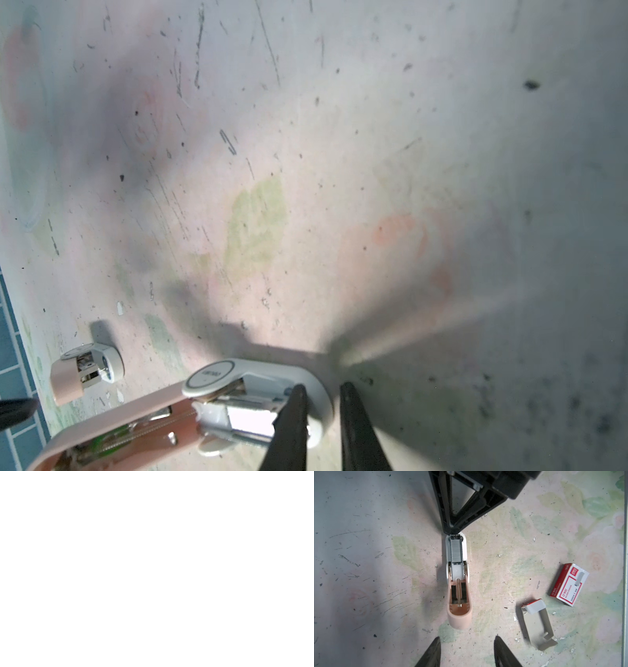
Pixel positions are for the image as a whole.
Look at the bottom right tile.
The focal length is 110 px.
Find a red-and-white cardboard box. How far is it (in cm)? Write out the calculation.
Position in the image: (568, 584)
Edges: (561, 600), (578, 566)
Size in the image = sqrt((578 - 561)^2 + (600 - 566)^2) = 38 px
Real size ≈ 5.2 cm
Depth = focal length * real size / size in the image = 110 * 5.2 / 38 = 15.1 cm
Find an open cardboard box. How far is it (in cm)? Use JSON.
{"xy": [536, 624], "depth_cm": 17.0}
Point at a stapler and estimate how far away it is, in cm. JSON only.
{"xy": [457, 581], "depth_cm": 12.4}
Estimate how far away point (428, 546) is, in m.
0.151
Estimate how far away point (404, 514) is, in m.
0.146
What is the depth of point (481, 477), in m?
0.068
